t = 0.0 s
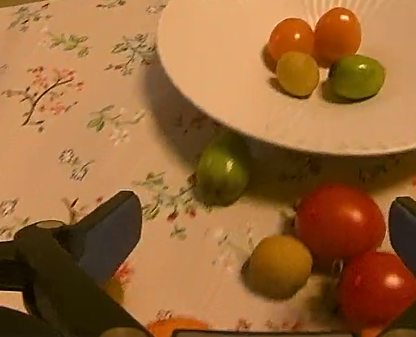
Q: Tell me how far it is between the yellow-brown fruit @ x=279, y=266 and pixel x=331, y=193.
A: 40 millimetres
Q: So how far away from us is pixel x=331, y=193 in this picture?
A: 206 millimetres
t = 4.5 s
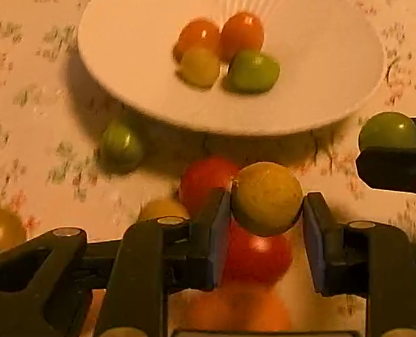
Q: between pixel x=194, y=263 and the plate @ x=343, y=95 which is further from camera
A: The plate @ x=343, y=95
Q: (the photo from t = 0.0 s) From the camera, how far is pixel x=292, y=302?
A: 207 millimetres
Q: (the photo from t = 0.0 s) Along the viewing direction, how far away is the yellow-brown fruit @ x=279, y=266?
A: 200 millimetres
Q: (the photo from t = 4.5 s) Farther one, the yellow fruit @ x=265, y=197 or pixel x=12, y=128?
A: Pixel x=12, y=128
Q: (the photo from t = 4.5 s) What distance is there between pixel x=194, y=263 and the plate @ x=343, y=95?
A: 211 millimetres
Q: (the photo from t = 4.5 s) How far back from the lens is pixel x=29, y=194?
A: 254 millimetres
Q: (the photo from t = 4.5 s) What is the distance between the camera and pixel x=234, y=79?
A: 314 millimetres
